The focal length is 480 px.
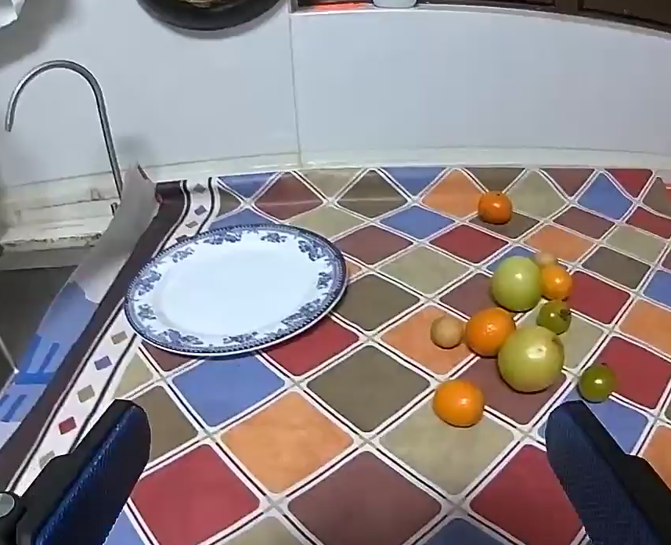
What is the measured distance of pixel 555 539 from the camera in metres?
0.229

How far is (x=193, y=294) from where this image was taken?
462mm

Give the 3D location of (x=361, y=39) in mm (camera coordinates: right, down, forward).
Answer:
(31, -289, 547)

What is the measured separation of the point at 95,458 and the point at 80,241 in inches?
24.64

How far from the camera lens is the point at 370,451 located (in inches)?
11.88

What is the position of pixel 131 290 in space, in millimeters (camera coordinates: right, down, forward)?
(-207, 18, 458)

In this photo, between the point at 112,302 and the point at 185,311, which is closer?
the point at 185,311

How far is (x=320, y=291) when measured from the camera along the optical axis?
443 mm

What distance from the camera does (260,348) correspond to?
39.5 cm

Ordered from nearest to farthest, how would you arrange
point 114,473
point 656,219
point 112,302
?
point 114,473
point 112,302
point 656,219

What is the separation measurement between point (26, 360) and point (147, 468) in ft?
0.738

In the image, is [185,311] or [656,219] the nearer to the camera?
[185,311]

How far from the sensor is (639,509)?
63mm

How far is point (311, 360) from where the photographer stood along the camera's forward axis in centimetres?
37.9

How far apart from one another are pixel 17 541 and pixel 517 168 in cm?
65.2

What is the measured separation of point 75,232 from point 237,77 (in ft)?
1.058

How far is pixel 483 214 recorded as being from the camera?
558mm
